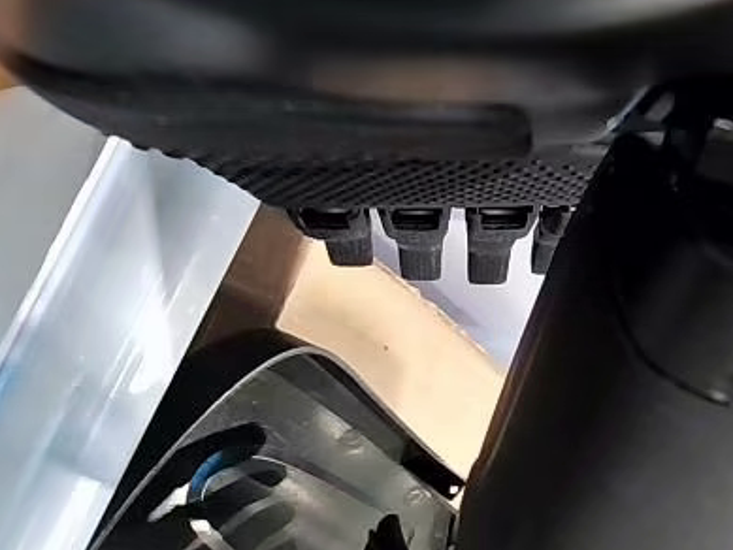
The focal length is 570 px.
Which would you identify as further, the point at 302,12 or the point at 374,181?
the point at 374,181

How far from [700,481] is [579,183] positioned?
4.7 centimetres

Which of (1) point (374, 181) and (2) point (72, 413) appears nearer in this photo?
(1) point (374, 181)

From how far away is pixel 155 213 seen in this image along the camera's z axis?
0.486 feet

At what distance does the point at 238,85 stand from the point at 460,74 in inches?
0.83

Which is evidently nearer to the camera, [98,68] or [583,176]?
[98,68]

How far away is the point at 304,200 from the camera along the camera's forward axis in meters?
0.10

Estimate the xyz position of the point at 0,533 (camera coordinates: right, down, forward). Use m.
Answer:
(-0.081, 0.059, 0.139)

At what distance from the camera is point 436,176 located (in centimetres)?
8.4

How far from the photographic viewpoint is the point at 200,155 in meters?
0.07

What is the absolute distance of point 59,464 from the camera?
5.61 inches

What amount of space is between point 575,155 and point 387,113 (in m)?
0.02

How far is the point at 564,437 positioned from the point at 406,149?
3.7 centimetres

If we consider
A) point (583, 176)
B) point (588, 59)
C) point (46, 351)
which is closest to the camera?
point (588, 59)

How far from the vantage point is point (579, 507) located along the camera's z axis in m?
0.06

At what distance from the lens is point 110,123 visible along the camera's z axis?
0.07 metres

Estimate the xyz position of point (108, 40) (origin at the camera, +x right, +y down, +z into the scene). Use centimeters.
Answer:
(-2.3, -2.1, 5.8)

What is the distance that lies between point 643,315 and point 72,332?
13.1 centimetres

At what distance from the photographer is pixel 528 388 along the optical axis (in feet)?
0.22

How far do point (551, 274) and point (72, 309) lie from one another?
0.12 metres

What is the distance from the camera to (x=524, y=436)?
0.220 ft

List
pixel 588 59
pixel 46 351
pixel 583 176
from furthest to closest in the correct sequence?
pixel 46 351 > pixel 583 176 > pixel 588 59

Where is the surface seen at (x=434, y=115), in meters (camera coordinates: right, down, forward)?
(0.007, -0.016, 0.057)
